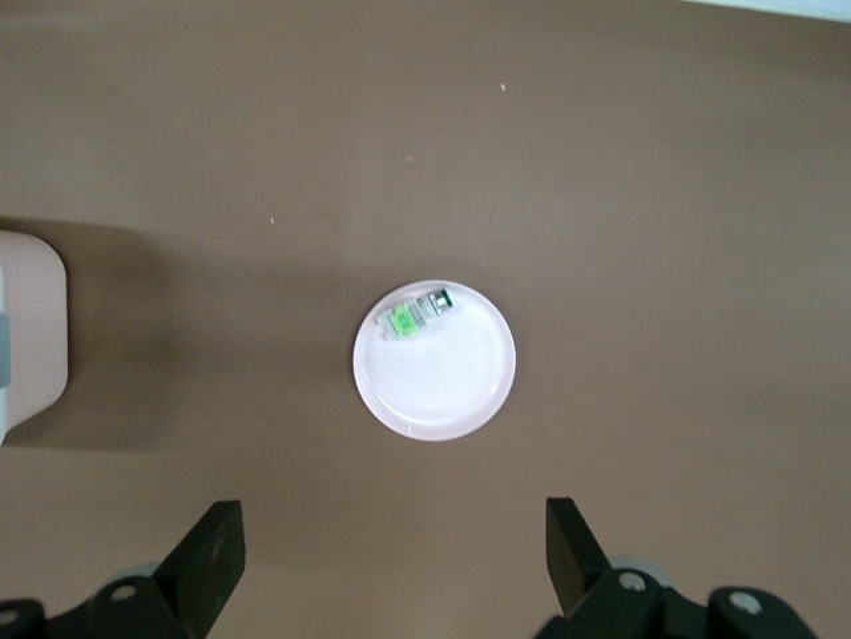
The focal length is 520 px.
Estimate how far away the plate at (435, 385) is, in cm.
60.1
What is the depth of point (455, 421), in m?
0.609
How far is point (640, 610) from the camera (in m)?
0.095
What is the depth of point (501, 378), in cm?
60.2
